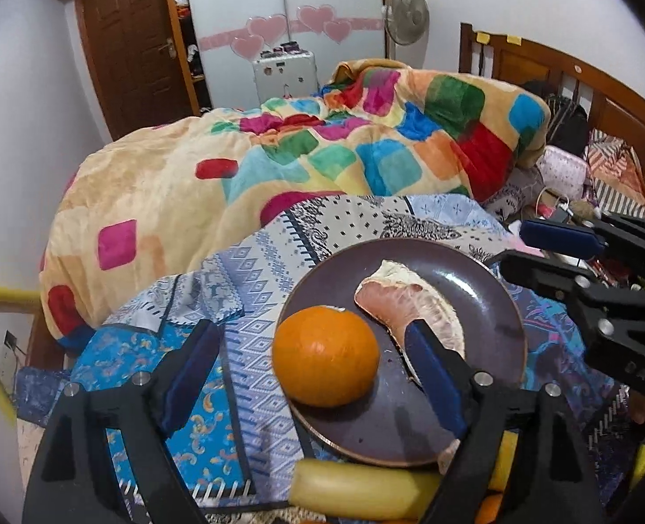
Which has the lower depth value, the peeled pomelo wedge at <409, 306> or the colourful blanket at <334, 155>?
The peeled pomelo wedge
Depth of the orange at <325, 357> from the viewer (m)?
~0.140 m
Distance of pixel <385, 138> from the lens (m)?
~0.521 m
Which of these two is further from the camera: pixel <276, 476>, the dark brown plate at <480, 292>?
The dark brown plate at <480, 292>
